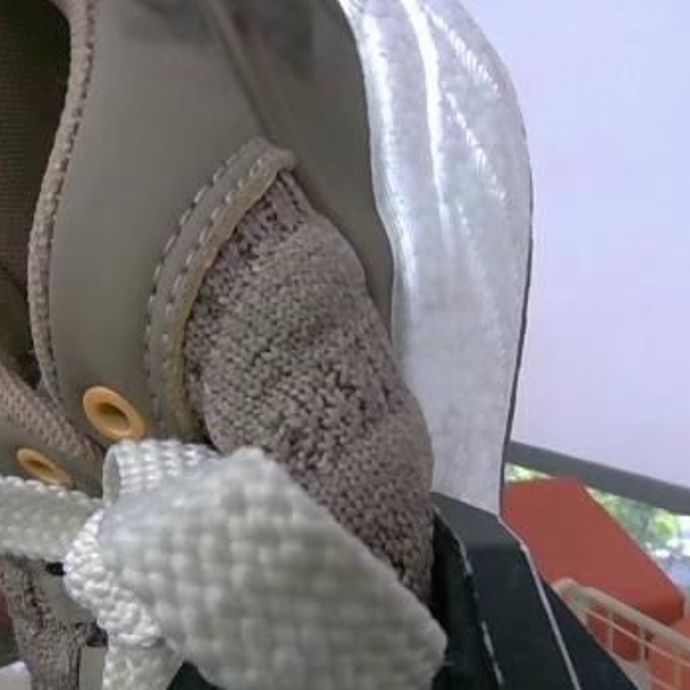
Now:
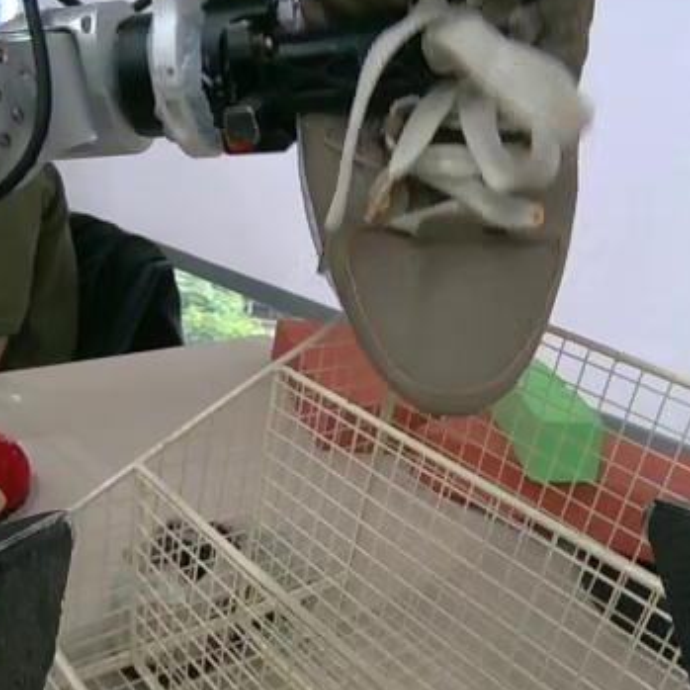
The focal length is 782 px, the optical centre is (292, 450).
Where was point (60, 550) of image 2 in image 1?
on the gripper
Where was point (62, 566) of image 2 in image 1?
on the gripper
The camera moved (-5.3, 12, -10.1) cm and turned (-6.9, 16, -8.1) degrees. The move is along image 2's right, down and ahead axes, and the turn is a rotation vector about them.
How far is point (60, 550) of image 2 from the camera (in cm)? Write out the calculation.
Same point in image 1: it moves with the camera, so can't triangulate
Estimated depth ~ 9.5 cm
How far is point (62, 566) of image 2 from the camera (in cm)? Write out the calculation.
Same point in image 1: it moves with the camera, so can't triangulate
Estimated depth ~ 9.6 cm
